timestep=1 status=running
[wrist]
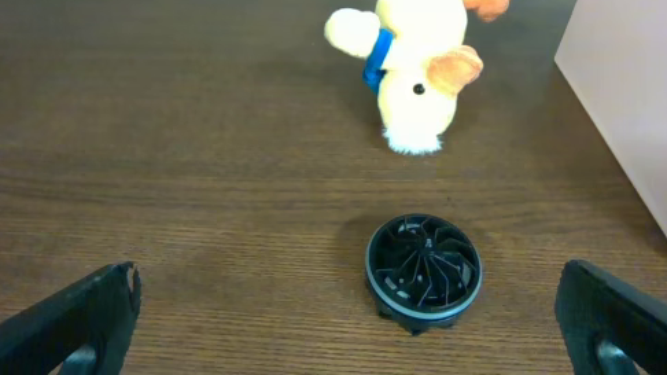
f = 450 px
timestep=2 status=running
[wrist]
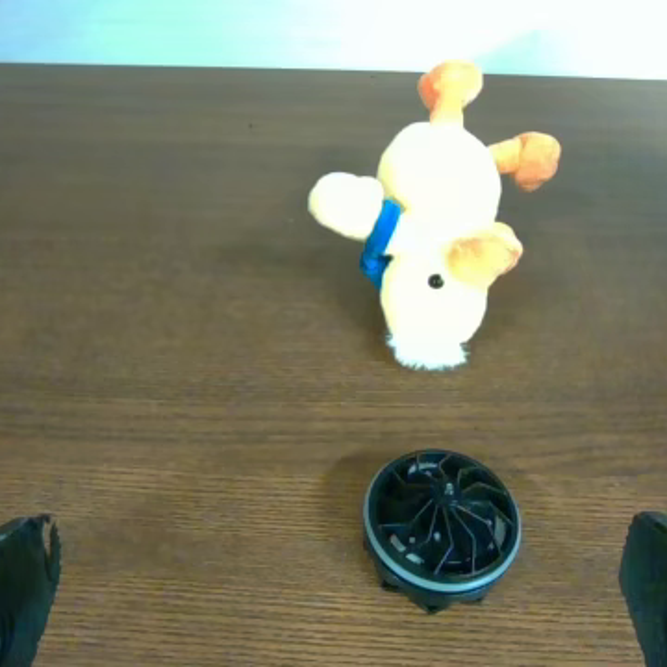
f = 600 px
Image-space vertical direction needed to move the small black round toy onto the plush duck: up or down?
up
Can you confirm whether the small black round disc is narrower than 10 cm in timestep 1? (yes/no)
yes
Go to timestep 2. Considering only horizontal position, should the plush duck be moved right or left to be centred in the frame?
left
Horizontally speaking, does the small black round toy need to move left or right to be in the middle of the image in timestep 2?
left
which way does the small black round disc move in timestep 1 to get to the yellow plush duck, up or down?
up
